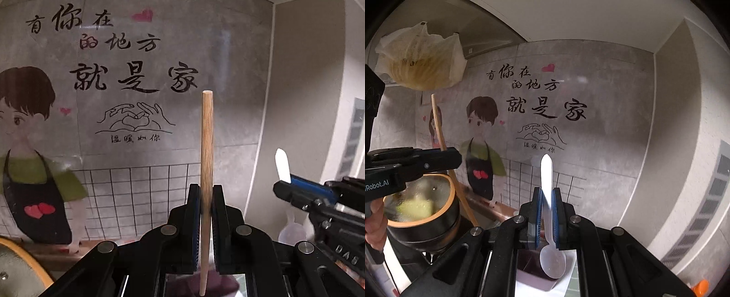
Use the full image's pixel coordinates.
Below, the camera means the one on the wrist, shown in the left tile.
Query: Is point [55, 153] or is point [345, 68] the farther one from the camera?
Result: point [55, 153]
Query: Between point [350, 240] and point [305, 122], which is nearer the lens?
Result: point [350, 240]
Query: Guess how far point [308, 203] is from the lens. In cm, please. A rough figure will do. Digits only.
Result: 14
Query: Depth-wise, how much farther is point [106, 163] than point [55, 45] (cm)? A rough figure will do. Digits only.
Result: 11
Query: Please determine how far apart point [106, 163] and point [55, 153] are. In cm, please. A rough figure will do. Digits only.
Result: 11
